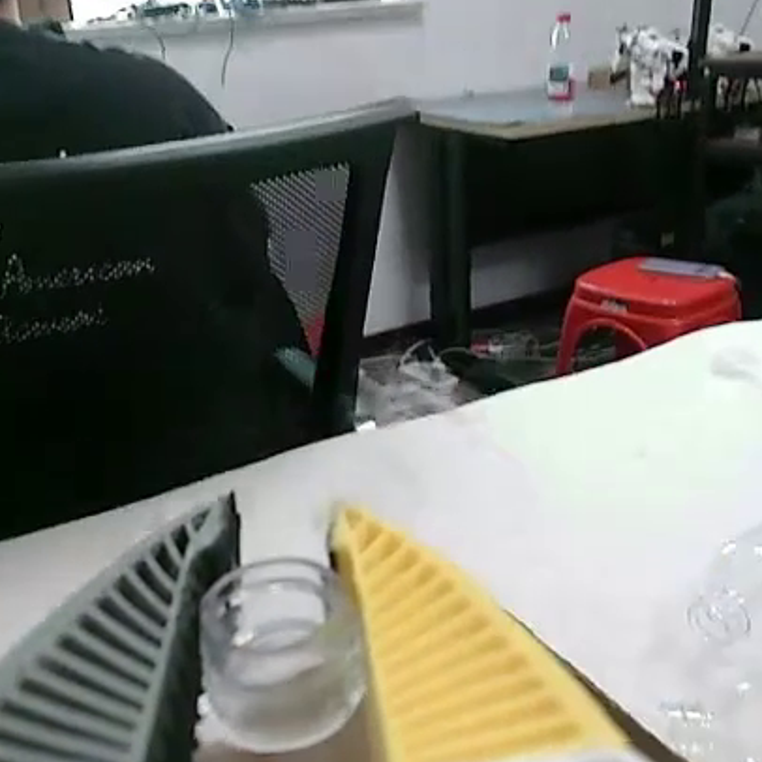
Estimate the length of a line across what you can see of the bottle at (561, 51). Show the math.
Physical span ≈ 19.6 cm
Edge pixels: (561, 14), (561, 100)
Span in pixels = 100 - 14 = 86 px
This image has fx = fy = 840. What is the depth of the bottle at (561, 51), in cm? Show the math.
Depth = focal length * physical span / span in pixels = 840 * 19.6 / 86 = 191.4 cm
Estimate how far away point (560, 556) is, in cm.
39.0
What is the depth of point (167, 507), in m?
0.46
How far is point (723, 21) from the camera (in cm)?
242.1
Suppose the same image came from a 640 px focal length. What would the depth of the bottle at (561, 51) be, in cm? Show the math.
Depth = focal length * physical span / span in pixels = 640 * 19.6 / 86 = 145.9 cm
